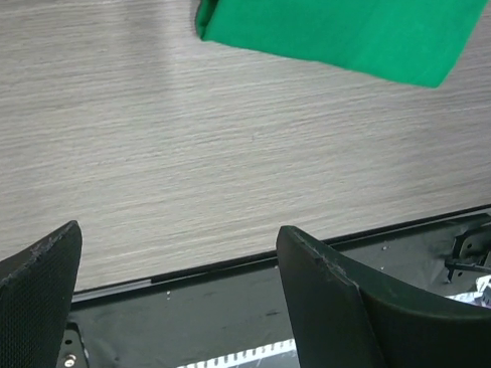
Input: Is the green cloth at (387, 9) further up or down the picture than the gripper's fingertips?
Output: In the picture, the green cloth at (387, 9) appears further up.
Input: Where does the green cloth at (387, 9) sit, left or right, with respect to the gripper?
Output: Right, that's it.
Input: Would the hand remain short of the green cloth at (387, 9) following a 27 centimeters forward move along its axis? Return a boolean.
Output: false
